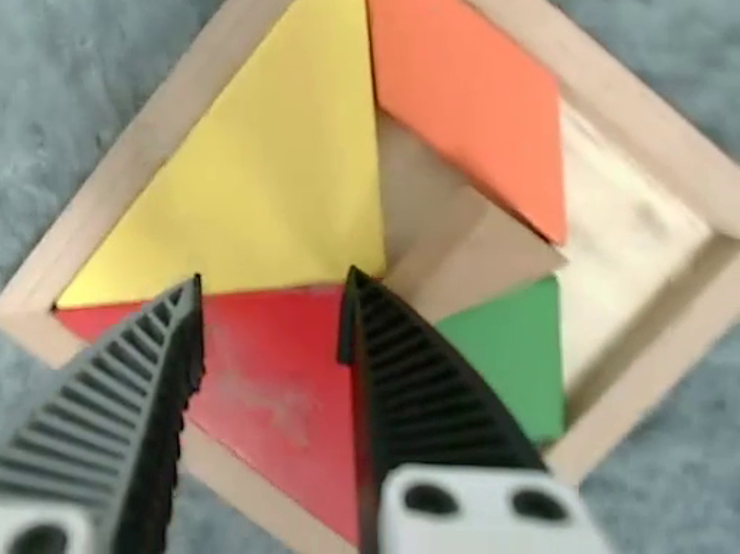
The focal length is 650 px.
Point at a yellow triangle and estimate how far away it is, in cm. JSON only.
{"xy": [265, 182], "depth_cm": 13.0}
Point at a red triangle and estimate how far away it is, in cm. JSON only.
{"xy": [265, 396], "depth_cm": 13.8}
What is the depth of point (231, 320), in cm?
13.5
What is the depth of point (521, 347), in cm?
13.3
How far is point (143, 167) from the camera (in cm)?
13.0
